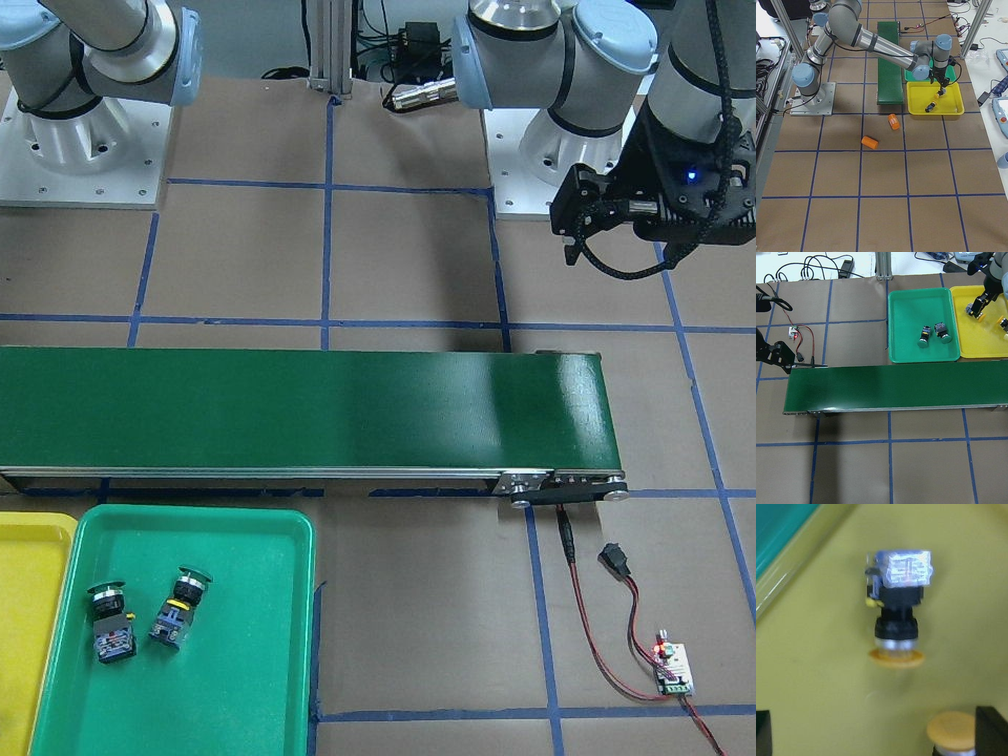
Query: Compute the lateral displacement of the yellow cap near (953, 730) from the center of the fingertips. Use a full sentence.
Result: Measured sideways from the fingers, the position of the yellow cap near (953, 730) is 61 mm to the right.
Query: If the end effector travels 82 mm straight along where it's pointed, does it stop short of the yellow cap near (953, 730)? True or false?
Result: False.
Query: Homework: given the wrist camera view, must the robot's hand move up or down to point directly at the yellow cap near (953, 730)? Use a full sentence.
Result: Pointing the TCP at the yellow cap near (953, 730) means moving it in the image down.
